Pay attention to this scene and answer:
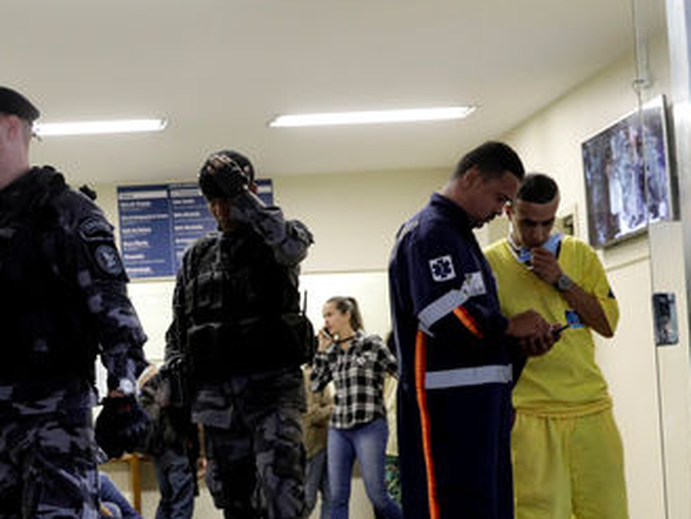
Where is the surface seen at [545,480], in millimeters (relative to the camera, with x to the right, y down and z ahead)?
(611, 683, 4647)

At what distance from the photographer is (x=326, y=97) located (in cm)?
944

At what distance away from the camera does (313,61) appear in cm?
855

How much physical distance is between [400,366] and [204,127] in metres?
5.88

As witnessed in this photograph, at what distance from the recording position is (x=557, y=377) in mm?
4682

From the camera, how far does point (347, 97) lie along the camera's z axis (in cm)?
947

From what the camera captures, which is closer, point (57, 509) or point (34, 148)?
point (57, 509)

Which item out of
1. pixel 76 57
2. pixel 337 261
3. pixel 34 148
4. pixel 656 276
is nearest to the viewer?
pixel 656 276

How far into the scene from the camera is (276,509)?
462 centimetres

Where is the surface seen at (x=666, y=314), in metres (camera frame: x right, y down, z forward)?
(0.85, 0.15, 4.10)

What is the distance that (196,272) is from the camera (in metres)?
4.84

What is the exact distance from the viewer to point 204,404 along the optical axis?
4.75m

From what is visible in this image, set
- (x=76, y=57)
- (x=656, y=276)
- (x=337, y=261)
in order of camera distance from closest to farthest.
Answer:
(x=656, y=276), (x=76, y=57), (x=337, y=261)

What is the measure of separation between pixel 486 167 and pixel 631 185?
16.1 ft

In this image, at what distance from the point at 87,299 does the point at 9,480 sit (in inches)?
18.7

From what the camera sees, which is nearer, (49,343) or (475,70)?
(49,343)

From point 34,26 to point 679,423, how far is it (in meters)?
4.34

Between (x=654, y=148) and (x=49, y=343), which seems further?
(x=654, y=148)

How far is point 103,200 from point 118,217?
0.19m

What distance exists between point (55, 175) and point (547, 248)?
6.23 feet

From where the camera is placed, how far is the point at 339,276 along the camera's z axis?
11.9 meters

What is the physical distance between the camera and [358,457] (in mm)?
9343

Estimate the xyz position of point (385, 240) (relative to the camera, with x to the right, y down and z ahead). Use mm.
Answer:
(311, -148, 12014)
